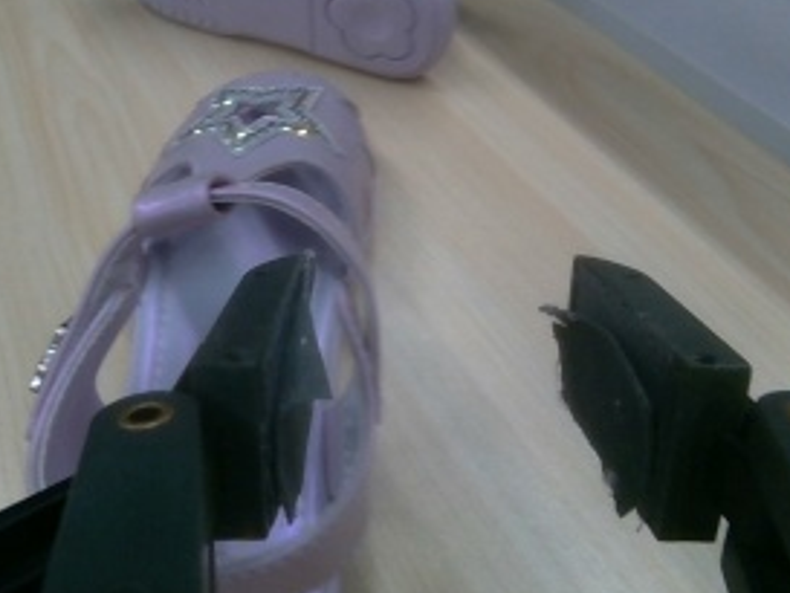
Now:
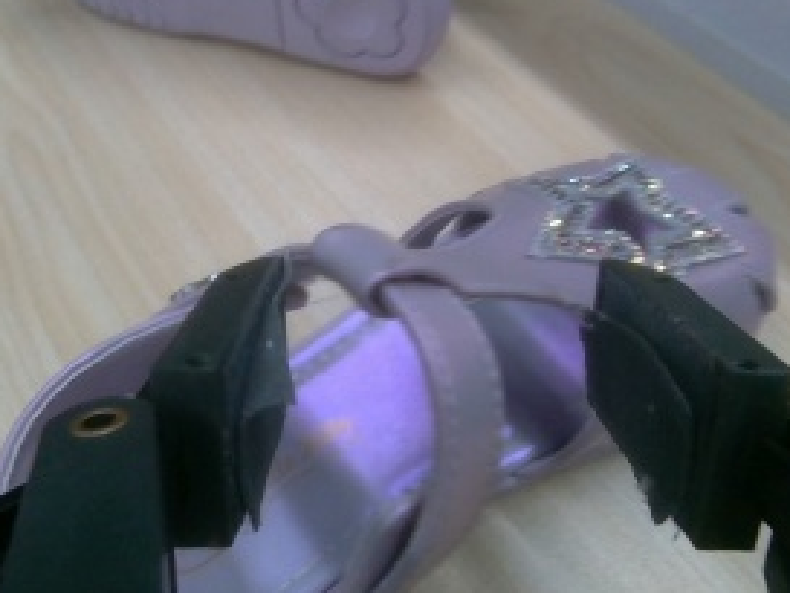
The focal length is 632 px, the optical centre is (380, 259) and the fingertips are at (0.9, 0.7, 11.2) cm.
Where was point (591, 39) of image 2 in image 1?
[580, 60]
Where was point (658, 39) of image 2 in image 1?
[640, 64]
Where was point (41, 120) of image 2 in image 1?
[104, 93]
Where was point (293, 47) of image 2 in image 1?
[321, 49]
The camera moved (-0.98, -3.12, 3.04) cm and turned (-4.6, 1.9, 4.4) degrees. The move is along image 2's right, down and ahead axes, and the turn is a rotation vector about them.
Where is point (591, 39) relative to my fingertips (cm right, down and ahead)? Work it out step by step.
Match in image 1: (580, 60)
Lens distortion: small
Corrected for the turn = (580, 60) rotated by (4.6, -1.9, -4.4) degrees = (545, -10)
Parallax in y = -10 − 39 = -49 px
Pixels from centre = -10 − 259 = -269 px
Depth = (focal length × move down − pixels from centre × move ahead) ÷ parallax = (632 × (-3.12) − (-269) × 3.04) ÷ (-49) = (-1971.84 − (-817.76)) ÷ (-49) = -1154.08 ÷ (-49) = 23.6 cm
Right of the camera = (x − centre x) × depth ÷ focal length = (591 − 380) × 23.6 ÷ 632 = 7.9 cm
Down from the camera = (y − centre y) × depth ÷ focal length = (39 − 259) × 23.6 ÷ 632 = -8.2 cm
From the fingertips = (right, down, depth) − fingertips = (7.9, -8.2, 23.6) − (0.9, 0.7, 11.2) = (7.0, -8.9, 12.4) cm
Between the fingers? no
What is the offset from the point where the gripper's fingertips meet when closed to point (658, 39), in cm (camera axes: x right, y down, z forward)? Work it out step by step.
Match in image 1: (640, 64)
Lens distortion: small
Corrected for the turn = (640, 64) rotated by (4.6, -1.9, -4.4) degrees = (605, -9)
Parallax in x = 605 − 658 = -53 px
Pixels from centre = 605 − 380 = 225 px
Depth = (focal length × move right − pixels from centre × move ahead) ÷ parallax = (632 × (-0.98) − 225 × 3.04) ÷ (-53) = (-619.36 − 684) ÷ (-53) = -1303.36 ÷ (-53) = 24.6 cm
Right of the camera ≈ 10.9 cm
Down from the camera ≈ -8.7 cm
From the fingertips = (right, down, depth) − fingertips = (10.9, -8.7, 24.6) − (0.9, 0.7, 11.2) = (10.0, -9.4, 13.4) cm
Between the fingers? no
